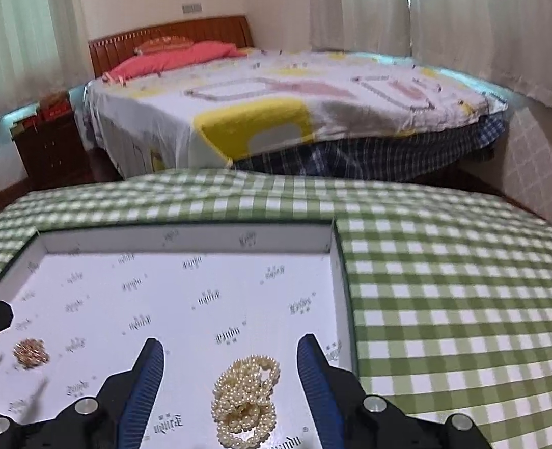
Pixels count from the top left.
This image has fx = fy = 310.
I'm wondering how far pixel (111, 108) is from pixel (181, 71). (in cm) Pixel (181, 71) and pixel (111, 108) sit about 61.9 cm from each other.
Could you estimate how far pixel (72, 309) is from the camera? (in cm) From the viewpoint of this photo, pixel (72, 309) is 22.9 cm away.
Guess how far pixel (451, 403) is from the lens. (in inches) Pixel (451, 403) lies at roughly 6.2 in from the camera.
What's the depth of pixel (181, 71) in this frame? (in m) The camera is separated from pixel (181, 71) by 1.502 m.
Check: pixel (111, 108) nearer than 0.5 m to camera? nope
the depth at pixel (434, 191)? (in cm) Looking through the camera, pixel (434, 191) is about 42.3 cm away.
